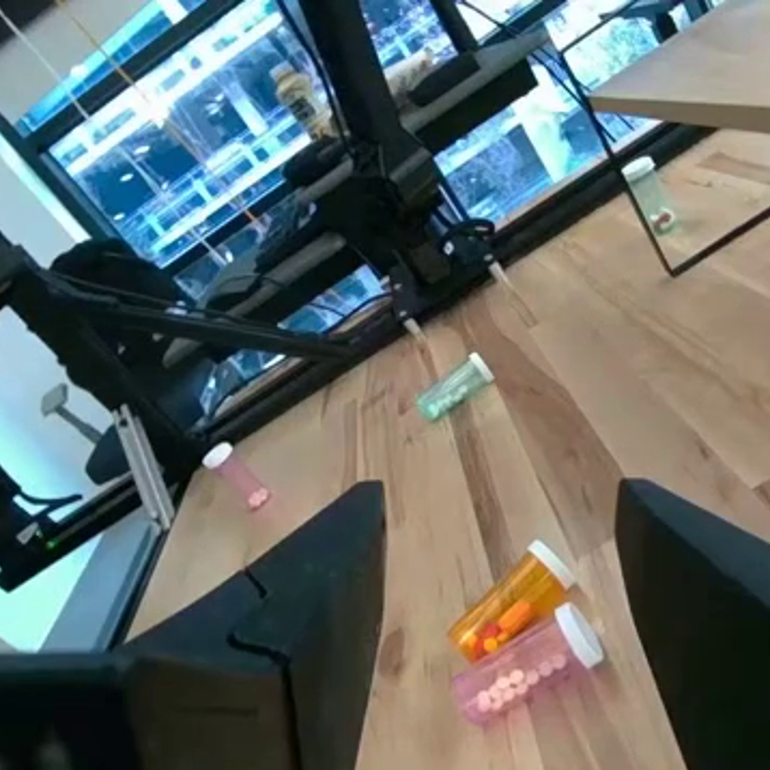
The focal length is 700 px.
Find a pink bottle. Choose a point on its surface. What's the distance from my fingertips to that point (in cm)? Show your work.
Where the fingertips would meet: at (514, 505), depth ~ 10.9 cm
Pink bottle: at (553, 652), depth ~ 30.4 cm
Ahead = object depth - fingertip depth = 30.4 - 10.9 = 19.5 cm
Right of the fingertips ~ 3.6 cm
Down from the fingertips ~ 9.8 cm
Total distance = sqrt(ahead**2 + right**2 + down**2) = sqrt(19.5**2 + 3.6**2 + 9.8**2) = 22.1 cm
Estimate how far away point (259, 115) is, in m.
3.512
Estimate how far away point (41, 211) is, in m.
3.215
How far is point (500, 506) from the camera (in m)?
0.412
